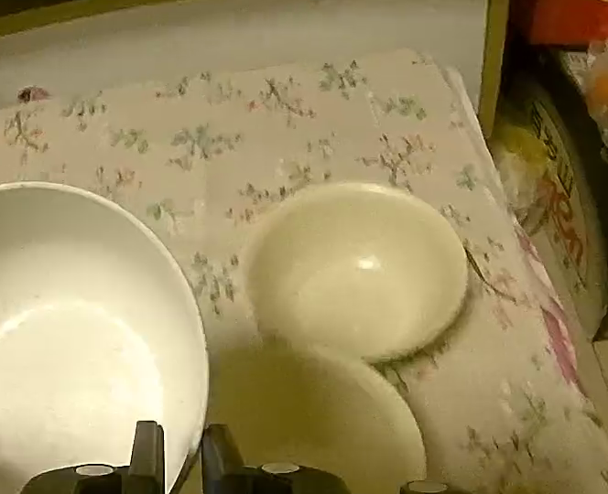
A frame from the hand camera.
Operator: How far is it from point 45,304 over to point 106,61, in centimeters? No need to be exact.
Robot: 40 centimeters
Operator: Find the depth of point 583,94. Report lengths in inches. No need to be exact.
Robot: 25 inches
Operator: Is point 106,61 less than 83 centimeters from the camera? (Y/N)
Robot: Y
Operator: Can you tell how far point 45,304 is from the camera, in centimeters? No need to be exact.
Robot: 18 centimeters
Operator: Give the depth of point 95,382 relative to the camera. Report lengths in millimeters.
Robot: 171 millimeters
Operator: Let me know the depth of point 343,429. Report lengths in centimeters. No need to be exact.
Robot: 30 centimeters
